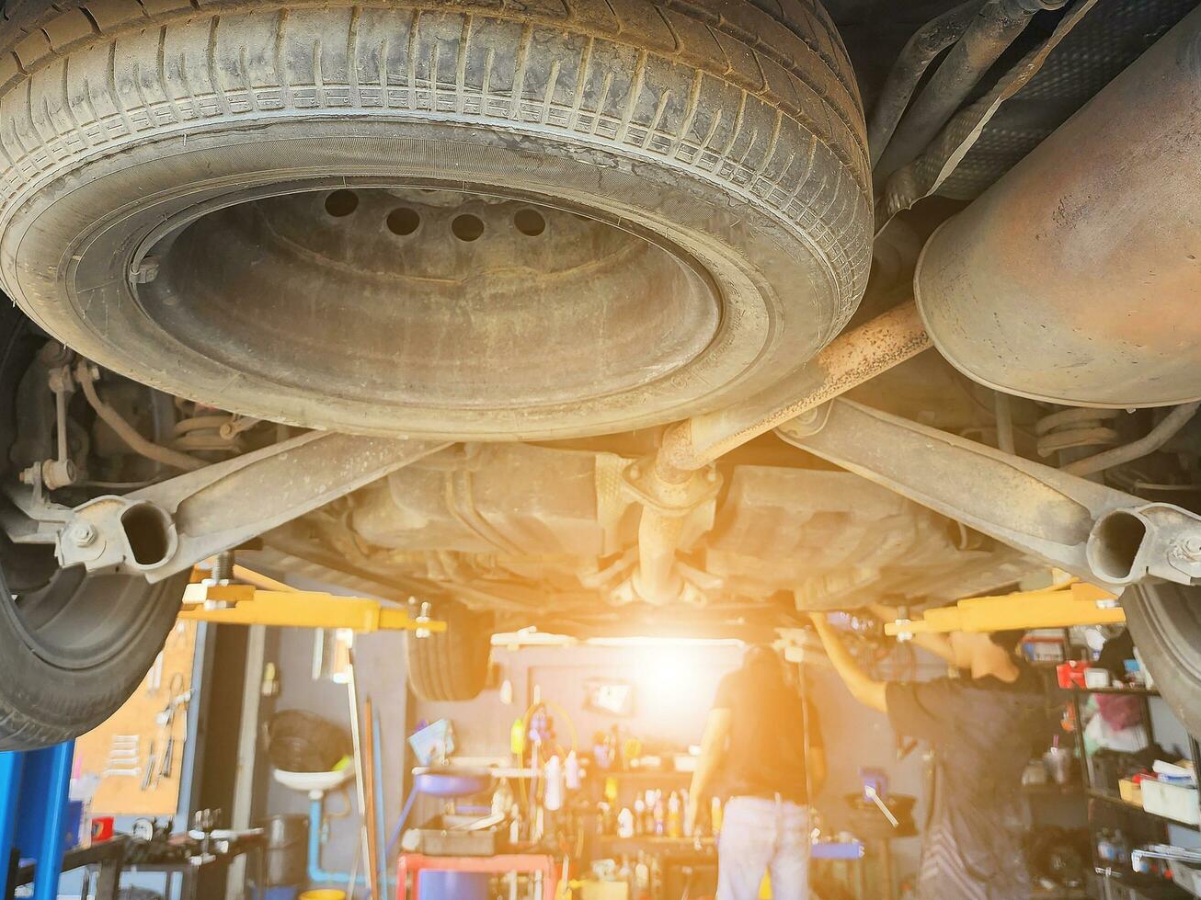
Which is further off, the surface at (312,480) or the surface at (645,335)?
The surface at (312,480).

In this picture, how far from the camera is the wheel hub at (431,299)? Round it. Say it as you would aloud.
Seventy-six centimetres.

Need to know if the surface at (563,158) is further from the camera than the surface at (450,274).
No.

